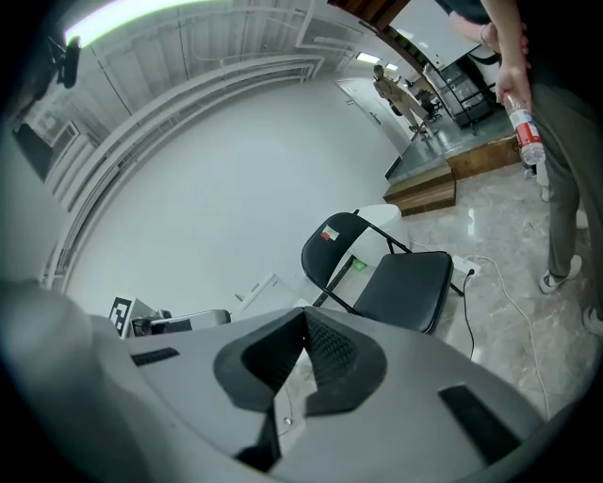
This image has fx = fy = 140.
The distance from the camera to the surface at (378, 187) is 1.94 metres.
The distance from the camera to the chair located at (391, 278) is 0.62 metres.
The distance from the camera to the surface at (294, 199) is 1.49 metres.
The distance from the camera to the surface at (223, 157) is 1.28 metres.
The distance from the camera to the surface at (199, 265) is 1.14 metres.
